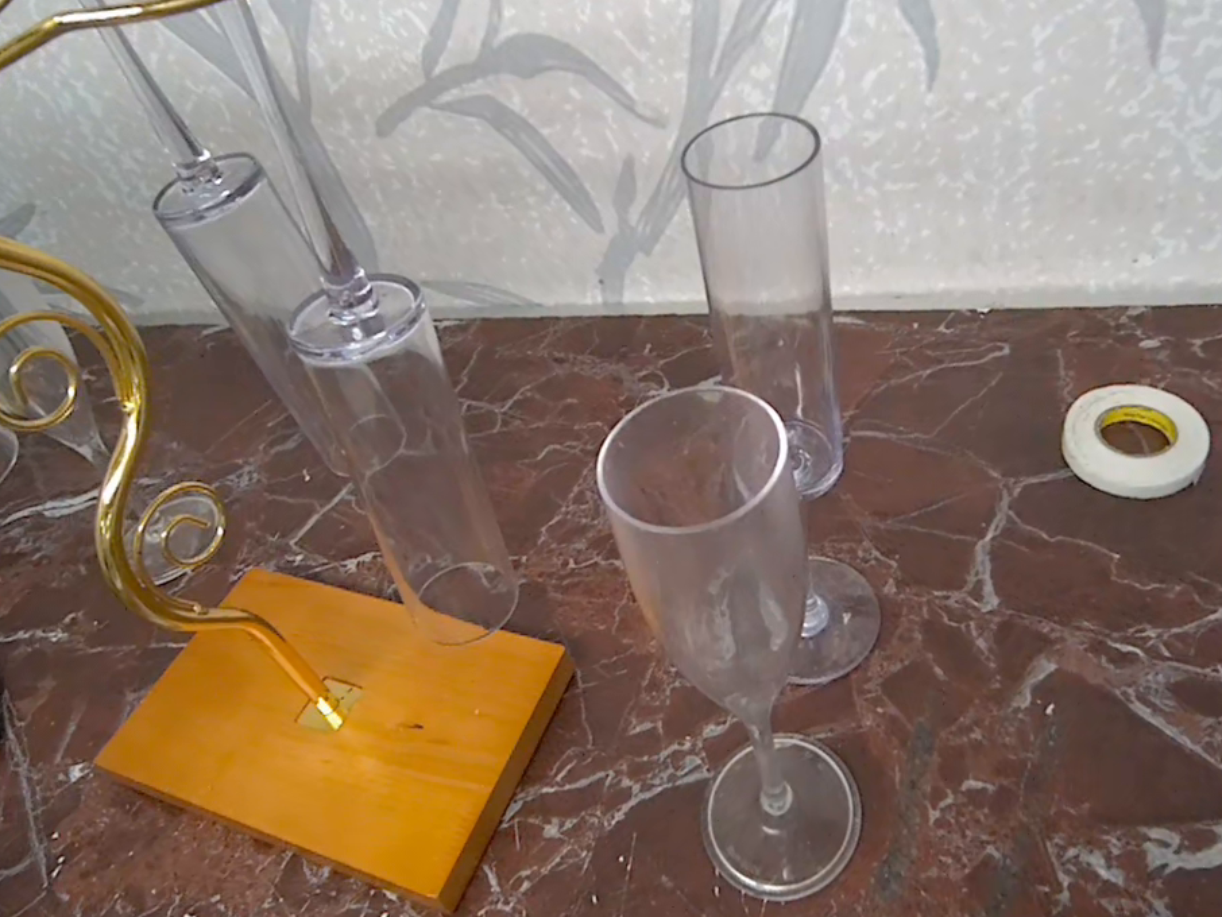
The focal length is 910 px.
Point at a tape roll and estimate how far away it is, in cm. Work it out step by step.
Location: (1136, 475)
Edges: (1062, 441), (1210, 441)
Span in pixels = 1210 - 1062 = 148 px
Real span: about 7.6 cm
Depth = focal length * real span / span in pixels = 910 * 7.6 / 148 = 46.7 cm
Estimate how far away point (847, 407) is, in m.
0.565
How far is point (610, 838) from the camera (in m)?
0.406
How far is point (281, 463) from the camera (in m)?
0.623
